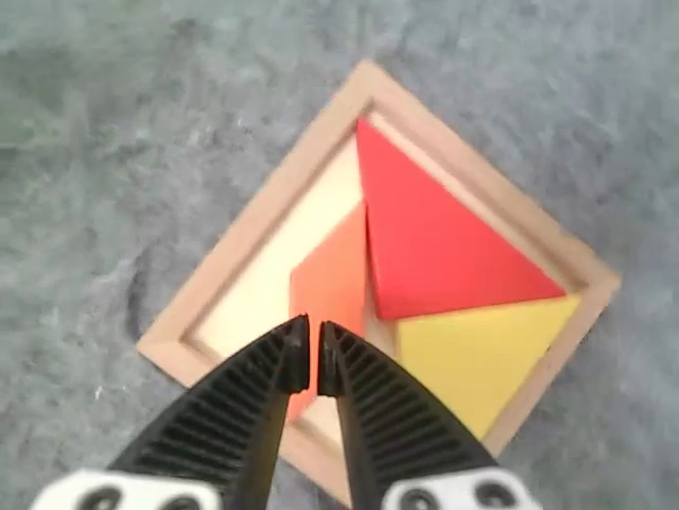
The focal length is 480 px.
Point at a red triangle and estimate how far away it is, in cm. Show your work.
Position in the image: (439, 260)
Endpoints: (376, 307), (463, 205)
Size in the image = sqrt((463 - 376)^2 + (307 - 205)^2) = 134 px
Real size ≈ 4.7 cm
Depth = focal length * real size / size in the image = 480 * 4.7 / 134 = 16.8 cm
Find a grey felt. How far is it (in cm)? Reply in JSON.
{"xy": [150, 112], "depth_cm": 16.5}
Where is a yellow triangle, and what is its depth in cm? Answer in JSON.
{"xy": [474, 355], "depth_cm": 16.8}
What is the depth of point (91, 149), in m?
0.162
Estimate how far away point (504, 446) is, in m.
0.177
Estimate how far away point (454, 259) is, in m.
0.167
